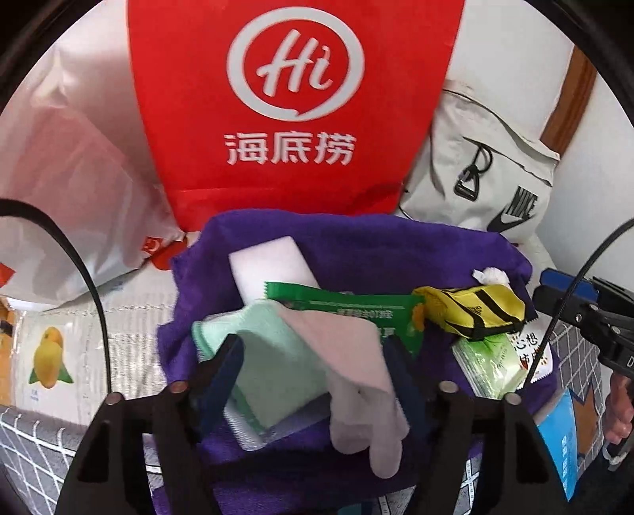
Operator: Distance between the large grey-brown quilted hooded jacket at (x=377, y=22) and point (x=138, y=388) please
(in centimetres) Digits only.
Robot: Not found
Operator: At which pixel can you see the purple towel, and how far away, in centimetres?
Robot: (x=356, y=246), 22.1 cm
Operator: Find a red bag and give the pixel.
Robot: (x=293, y=99)
Operator: Let me know the depth of point (x=319, y=426). (in centimetres) Digits only.
Robot: 13.7
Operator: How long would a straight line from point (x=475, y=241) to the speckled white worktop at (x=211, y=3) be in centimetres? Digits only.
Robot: Not found
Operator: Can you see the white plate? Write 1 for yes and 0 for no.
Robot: 0
Operator: Give the depth of point (x=373, y=168) relative to the camera. (in centimetres) Digits only.
Robot: 18.7
